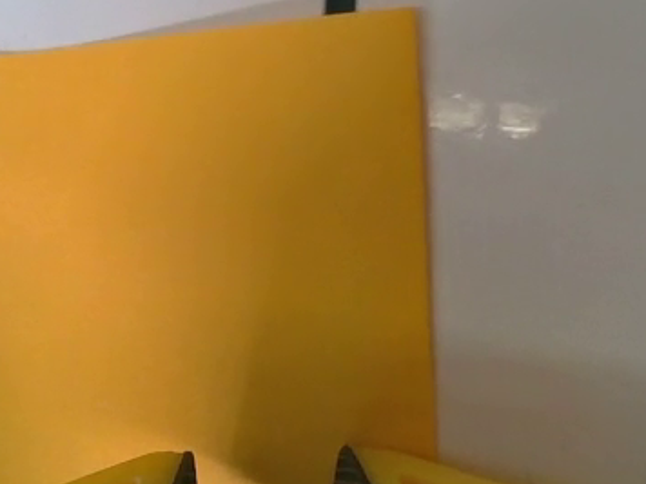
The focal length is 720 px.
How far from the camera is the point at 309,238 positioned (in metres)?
0.088

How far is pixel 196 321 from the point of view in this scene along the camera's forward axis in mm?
97

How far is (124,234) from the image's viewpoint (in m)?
0.098

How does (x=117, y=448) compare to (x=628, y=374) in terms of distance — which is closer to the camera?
(x=628, y=374)

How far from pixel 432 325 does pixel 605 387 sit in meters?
0.019

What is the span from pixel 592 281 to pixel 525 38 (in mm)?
26

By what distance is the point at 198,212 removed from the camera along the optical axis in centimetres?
9.3

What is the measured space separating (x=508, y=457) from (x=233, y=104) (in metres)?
0.053

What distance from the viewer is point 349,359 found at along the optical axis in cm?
9.0

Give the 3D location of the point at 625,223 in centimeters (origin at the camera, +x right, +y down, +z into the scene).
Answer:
(3.1, -0.2, 7.6)

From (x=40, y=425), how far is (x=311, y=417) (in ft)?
0.158

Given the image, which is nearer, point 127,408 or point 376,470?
point 376,470

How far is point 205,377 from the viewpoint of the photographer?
9.8cm

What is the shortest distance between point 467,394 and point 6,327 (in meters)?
0.072

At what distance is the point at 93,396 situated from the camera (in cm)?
10.7

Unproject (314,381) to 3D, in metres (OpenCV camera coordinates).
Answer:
(-0.001, 0.018, 0.092)

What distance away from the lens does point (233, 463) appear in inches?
3.92

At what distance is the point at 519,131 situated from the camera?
0.077 m

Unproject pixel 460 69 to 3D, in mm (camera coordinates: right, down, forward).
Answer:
(15, -19, 78)
